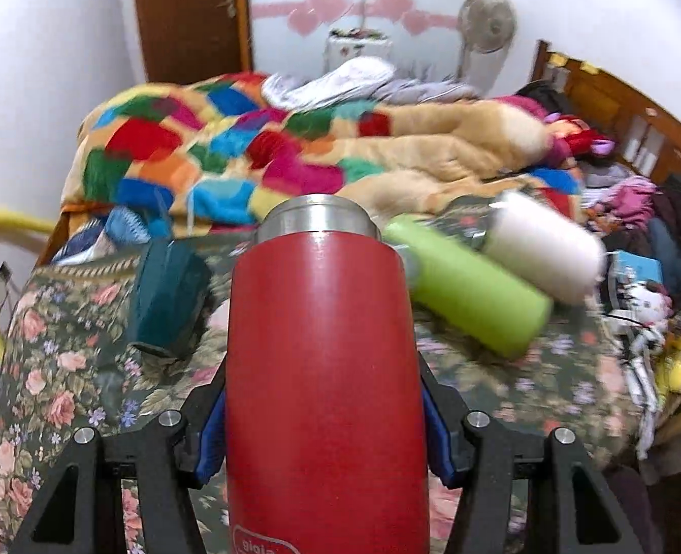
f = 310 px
the dark teal cup near (167,296) z-depth (centimeters): 22.5
the spot at pixel (356,23) distance from lens (centimeters): 152.5
deeper object, the red cup near (324,408) vs the spot at pixel (152,78): spot at pixel (152,78)
estimated depth of the spot at pixel (113,221) (centimeters): 47.1
deeper of the spot at pixel (243,456) and the spot at pixel (446,264): spot at pixel (446,264)
the spot at pixel (430,442) depth estimate (centimeters): 8.3
camera range to the spot at pixel (206,464) (centimeters): 6.7
